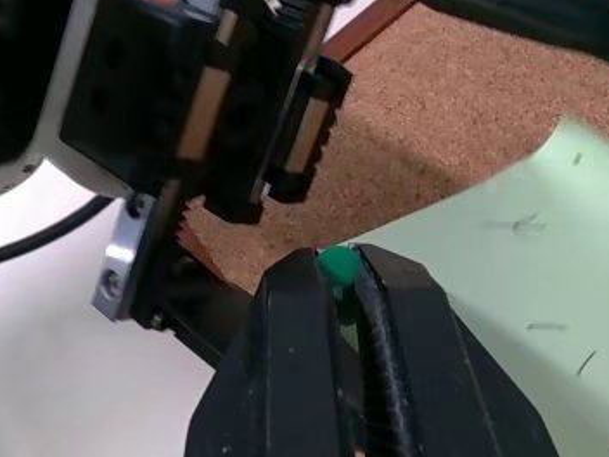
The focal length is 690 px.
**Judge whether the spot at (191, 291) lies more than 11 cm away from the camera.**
Yes

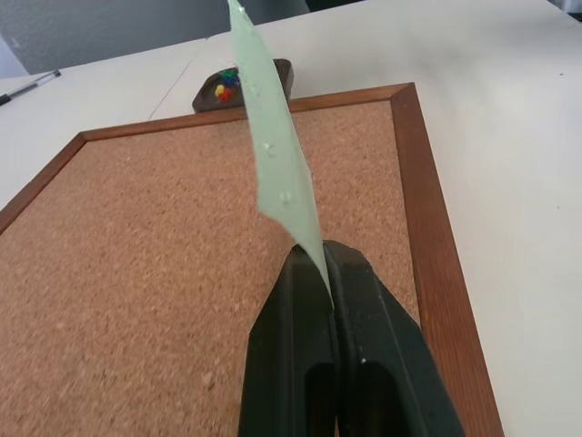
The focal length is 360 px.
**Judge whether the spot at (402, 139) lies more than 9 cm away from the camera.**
Yes

